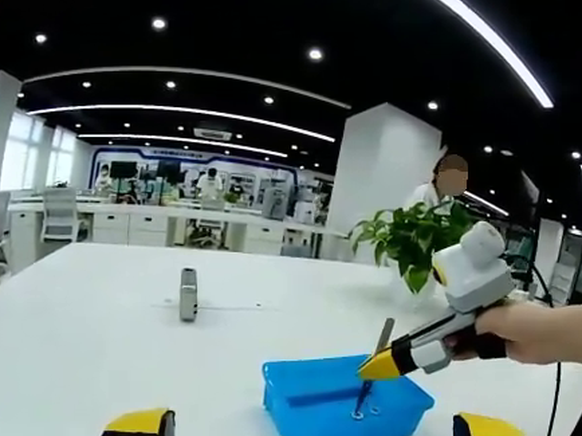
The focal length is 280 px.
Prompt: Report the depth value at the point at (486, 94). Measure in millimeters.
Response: Roughly 2252 mm.

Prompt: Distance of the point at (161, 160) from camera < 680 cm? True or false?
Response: True.

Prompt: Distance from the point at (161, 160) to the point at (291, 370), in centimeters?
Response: Roughly 568.9 cm.

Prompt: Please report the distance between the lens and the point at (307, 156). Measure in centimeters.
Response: Roughly 523.3 cm.

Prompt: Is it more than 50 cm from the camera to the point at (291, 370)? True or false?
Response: False.

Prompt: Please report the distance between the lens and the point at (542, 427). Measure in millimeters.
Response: Roughly 200 mm.

